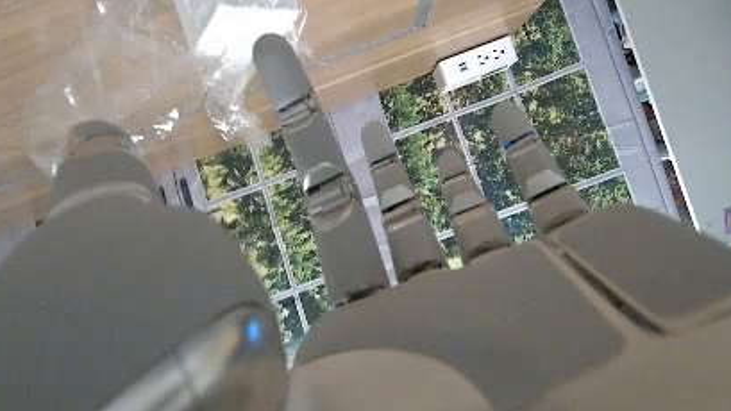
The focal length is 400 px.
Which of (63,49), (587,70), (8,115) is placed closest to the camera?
(63,49)

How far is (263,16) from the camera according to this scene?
231 mm

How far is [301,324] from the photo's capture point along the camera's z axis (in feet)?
2.54

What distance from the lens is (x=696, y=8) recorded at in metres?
1.41

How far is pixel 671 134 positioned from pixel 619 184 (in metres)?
0.97

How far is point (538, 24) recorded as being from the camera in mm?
740

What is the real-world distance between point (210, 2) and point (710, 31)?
6.145 feet

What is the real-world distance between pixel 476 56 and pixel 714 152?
4.279 feet

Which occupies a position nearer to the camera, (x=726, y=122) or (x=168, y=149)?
(x=168, y=149)

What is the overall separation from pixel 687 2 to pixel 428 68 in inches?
53.17

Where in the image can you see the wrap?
(113, 54)

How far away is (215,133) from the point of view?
641mm

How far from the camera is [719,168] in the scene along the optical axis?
1428 millimetres

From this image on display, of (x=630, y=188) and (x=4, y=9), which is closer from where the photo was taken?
(x=4, y=9)

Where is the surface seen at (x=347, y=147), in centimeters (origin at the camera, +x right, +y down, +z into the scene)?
(-3.5, -10.7, 77.3)

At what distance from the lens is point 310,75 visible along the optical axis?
53.4cm

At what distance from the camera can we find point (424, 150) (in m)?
0.77

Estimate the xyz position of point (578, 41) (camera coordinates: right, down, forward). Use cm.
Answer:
(40.6, -28.8, 73.3)
